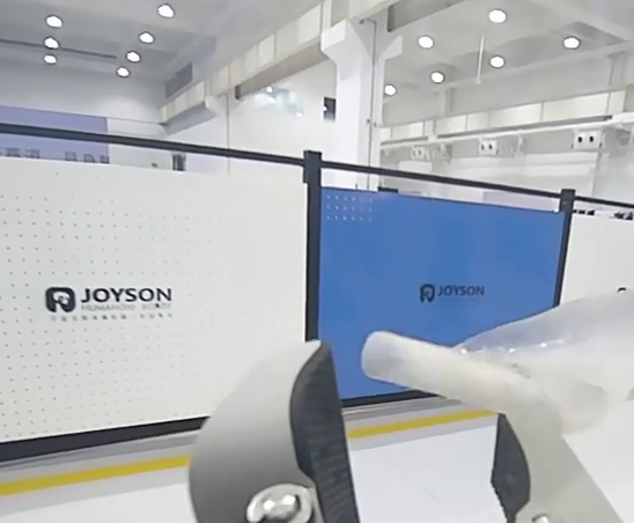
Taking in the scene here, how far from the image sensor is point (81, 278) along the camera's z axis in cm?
202.6

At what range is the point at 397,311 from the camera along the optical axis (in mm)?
2549

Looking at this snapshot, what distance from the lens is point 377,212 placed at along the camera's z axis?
2457mm

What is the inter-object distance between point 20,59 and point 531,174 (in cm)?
747.1

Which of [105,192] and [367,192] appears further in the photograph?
[367,192]

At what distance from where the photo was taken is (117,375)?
2100 mm

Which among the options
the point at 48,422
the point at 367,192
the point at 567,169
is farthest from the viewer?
the point at 567,169

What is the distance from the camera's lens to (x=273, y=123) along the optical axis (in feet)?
29.807

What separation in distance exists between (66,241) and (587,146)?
693.0 cm

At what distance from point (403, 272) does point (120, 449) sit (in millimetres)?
1383

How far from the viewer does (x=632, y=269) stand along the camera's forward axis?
3129 mm

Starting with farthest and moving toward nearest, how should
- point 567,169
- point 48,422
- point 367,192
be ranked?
point 567,169 > point 367,192 > point 48,422

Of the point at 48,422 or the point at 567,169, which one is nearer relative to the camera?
the point at 48,422

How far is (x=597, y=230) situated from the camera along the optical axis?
298.8cm

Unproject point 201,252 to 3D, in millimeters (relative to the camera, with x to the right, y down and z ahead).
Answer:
(-414, -25, 2181)

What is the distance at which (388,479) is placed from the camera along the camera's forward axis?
1.992 m

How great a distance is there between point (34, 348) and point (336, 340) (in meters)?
1.120

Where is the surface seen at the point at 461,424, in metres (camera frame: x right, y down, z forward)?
(0.695, 0.776, 2.567)

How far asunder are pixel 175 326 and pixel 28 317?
1.517 ft

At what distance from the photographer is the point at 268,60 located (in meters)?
9.072

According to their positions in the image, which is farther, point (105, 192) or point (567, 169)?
point (567, 169)

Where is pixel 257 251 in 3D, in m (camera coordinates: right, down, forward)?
(-0.223, -0.033, 2.265)

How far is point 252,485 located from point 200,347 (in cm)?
215.9
